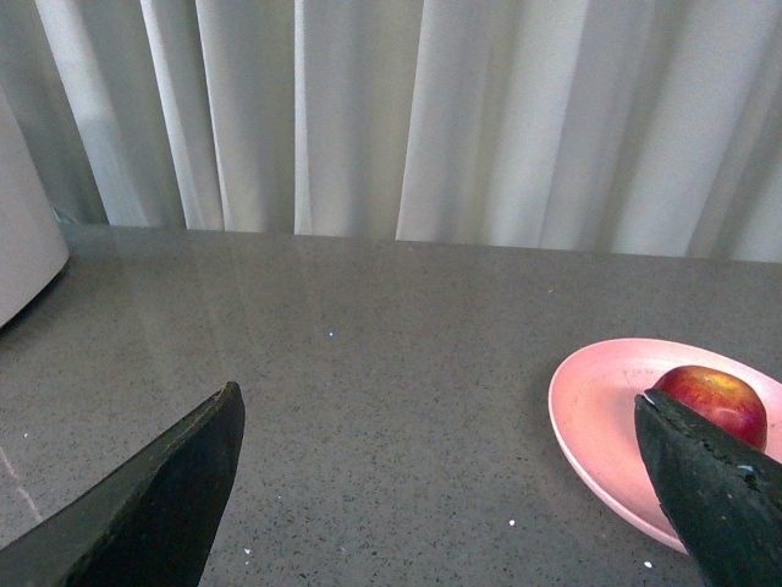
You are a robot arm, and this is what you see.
### What's the remaining forward stroke to the plate at (599,379)? Tell me briefly.
Something like 28.2 cm.

### Along the approach vector, what's the offset from the TCP to the apple at (723,398)? Tell me briefly.
18.9 cm.

### Which way must you shift to be aligned with the apple at (723,398): left or right? Tell me briefly.
right

### Sideways move to line up with the plate at (599,379), please. Tell me briefly.
Estimate: 18.9 cm right.

